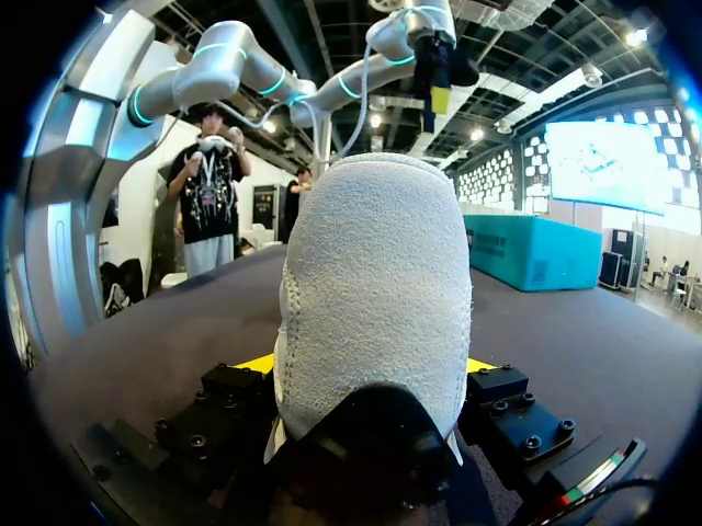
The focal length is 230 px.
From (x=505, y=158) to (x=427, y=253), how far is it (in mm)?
7547

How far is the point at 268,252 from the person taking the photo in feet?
2.27

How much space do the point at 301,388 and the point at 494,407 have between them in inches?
2.52

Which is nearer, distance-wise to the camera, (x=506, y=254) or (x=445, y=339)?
(x=445, y=339)

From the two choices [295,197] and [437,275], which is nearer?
[437,275]

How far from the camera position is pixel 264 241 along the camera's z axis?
153.27 inches

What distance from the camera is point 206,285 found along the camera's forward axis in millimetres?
332

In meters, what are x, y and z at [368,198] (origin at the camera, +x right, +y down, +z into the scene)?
(0.001, -0.021, 0.067)

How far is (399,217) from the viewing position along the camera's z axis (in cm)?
6.6

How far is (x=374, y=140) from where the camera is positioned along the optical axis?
6.47m

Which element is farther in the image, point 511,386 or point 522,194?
point 522,194

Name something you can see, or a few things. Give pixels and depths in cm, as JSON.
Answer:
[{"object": "empty shoebox", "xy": [532, 251], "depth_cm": 33.9}, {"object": "shoe", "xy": [373, 296], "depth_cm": 6.2}]

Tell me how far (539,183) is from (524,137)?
144.4 cm

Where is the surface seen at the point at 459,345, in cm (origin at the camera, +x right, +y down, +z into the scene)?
(2.8, 2.3, 6.4)

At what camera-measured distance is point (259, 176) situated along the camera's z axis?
4.49m

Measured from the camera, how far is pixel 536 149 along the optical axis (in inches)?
169.04

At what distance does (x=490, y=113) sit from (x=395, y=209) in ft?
22.21

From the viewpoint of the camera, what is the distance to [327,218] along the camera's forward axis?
0.07 metres
